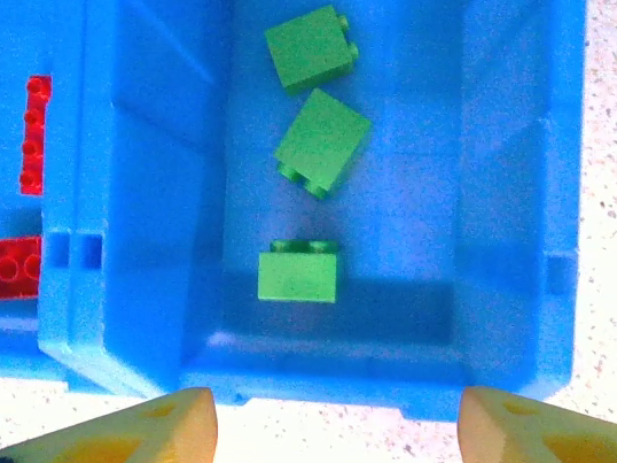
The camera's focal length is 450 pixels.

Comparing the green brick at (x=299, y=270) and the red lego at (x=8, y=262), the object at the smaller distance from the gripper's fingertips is the green brick.
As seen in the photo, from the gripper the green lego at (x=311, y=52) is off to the left.
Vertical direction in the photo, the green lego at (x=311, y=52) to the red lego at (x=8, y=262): down.
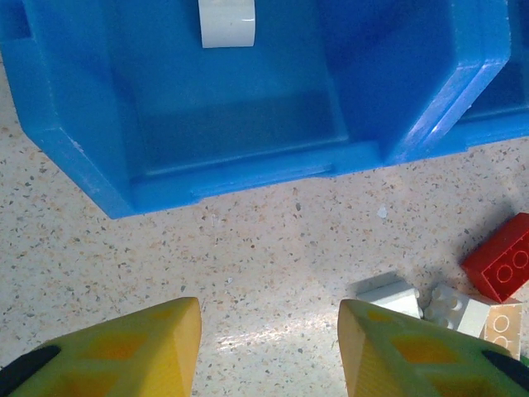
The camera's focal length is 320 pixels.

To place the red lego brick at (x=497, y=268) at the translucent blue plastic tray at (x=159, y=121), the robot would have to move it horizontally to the left in the image.
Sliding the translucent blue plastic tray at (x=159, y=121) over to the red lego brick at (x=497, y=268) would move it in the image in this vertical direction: down.
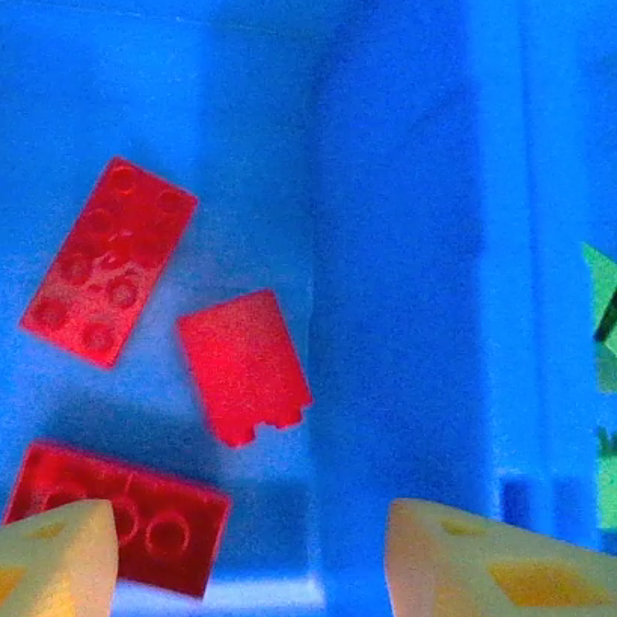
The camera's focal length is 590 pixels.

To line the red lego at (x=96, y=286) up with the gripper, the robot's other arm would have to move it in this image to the right.
